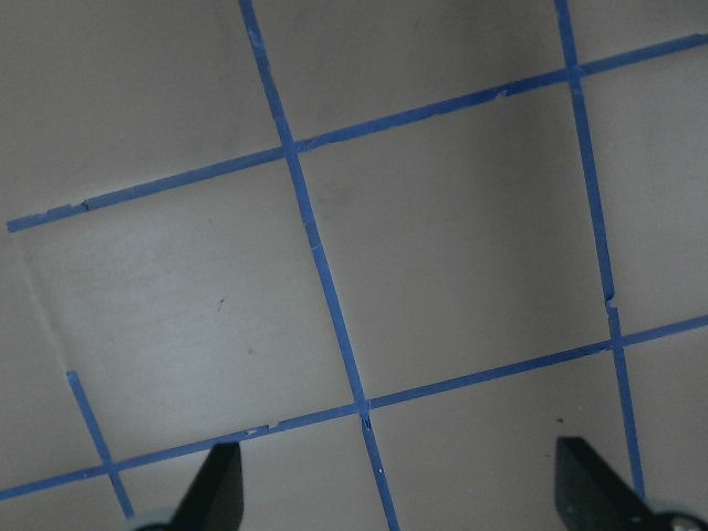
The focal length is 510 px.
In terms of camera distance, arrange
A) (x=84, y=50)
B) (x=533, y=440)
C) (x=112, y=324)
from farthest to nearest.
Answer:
(x=533, y=440)
(x=112, y=324)
(x=84, y=50)

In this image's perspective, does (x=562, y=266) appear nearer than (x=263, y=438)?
Yes

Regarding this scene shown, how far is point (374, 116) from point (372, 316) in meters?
0.171

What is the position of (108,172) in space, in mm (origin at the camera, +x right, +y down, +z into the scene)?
(-205, -78, 427)

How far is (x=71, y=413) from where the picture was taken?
474 mm

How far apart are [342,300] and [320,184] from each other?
103 mm

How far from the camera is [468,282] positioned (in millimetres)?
451

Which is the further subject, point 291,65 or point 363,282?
point 363,282

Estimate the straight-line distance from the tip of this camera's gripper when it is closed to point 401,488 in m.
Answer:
0.371

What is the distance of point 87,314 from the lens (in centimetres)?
45.3

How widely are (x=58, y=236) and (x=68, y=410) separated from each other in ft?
0.537

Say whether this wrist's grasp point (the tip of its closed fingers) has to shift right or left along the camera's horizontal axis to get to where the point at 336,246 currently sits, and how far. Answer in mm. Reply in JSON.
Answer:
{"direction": "left", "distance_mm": 28}

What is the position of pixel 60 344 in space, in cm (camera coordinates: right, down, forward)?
(-26.5, 7.1, 45.9)

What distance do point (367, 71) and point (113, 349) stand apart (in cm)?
32.7

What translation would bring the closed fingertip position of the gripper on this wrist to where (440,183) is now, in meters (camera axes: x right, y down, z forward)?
(0.059, -0.127, 0.272)

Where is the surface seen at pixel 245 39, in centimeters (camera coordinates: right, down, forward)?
(-8.8, -17.9, 40.5)

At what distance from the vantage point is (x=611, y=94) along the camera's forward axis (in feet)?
1.368

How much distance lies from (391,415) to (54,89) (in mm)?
399

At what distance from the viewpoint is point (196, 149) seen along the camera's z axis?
16.69 inches

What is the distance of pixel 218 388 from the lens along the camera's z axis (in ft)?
1.543

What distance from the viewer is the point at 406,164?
1.404ft

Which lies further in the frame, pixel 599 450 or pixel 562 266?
pixel 599 450

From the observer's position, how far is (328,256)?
0.445 m

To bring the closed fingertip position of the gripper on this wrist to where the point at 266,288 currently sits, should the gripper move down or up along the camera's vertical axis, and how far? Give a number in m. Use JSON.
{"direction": "up", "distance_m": 0.038}

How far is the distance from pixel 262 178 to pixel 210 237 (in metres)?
0.068

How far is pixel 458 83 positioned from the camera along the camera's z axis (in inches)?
16.32

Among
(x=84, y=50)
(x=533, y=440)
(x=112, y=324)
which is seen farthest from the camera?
(x=533, y=440)
